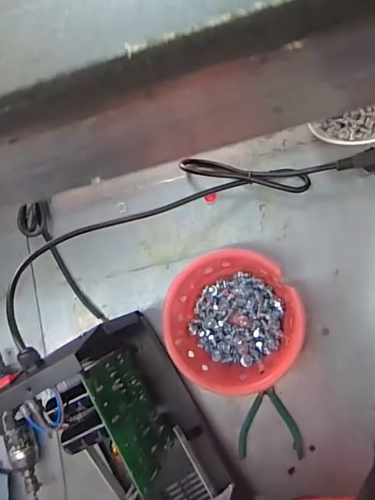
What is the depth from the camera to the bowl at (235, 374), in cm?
56.3
